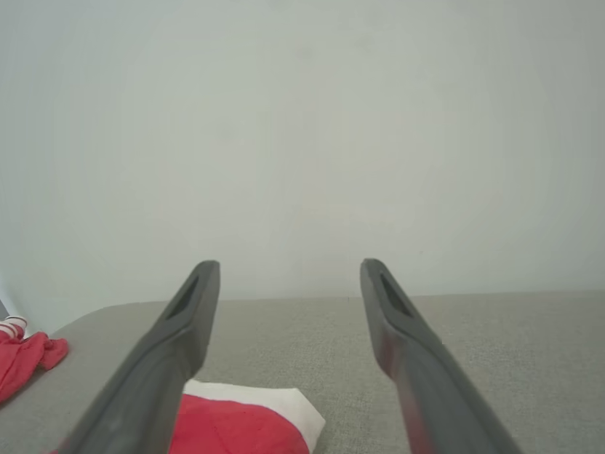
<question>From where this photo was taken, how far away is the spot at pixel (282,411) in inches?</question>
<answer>8.0</answer>
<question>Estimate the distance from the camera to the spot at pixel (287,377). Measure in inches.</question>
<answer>11.8</answer>
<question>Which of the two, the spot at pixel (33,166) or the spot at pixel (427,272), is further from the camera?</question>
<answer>spot at pixel (33,166)</answer>
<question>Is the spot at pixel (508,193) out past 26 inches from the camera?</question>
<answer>No.</answer>
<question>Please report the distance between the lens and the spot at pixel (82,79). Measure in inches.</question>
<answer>25.2</answer>
